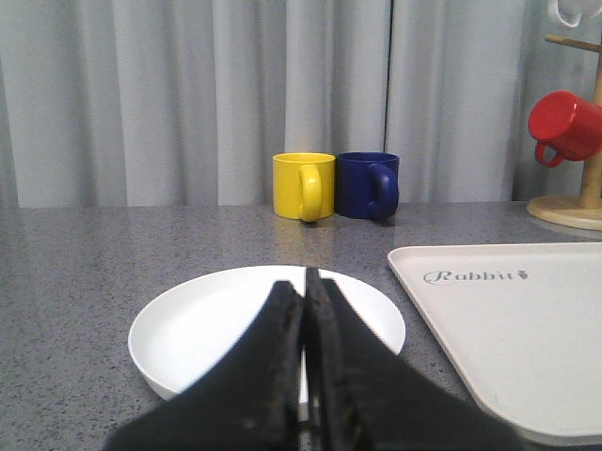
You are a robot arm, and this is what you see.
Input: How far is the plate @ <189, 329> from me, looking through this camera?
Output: 34.7 cm
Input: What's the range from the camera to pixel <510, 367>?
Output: 29.7 cm
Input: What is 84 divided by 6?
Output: 84 divided by 6 is 14.
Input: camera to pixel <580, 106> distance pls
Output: 54.6 cm
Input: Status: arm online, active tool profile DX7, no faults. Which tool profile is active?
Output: The active tool profile is DX7.
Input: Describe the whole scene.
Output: A round white dish and a rectangular white tray with the word "Rabbit" on it sit on a dark speckled surface. Behind them are a yellow mug and a dark blue mug, with a red mug hanging from a wooden stand on the right. A pale grey curtain-like backdrop fills the back, and a dark, blurry gripper shows at the bottom.
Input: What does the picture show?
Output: It shows white dishware and several colorful mugs on a dark speckled surface, seen from behind a dark gripper.
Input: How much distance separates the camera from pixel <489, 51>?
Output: 66.6 cm
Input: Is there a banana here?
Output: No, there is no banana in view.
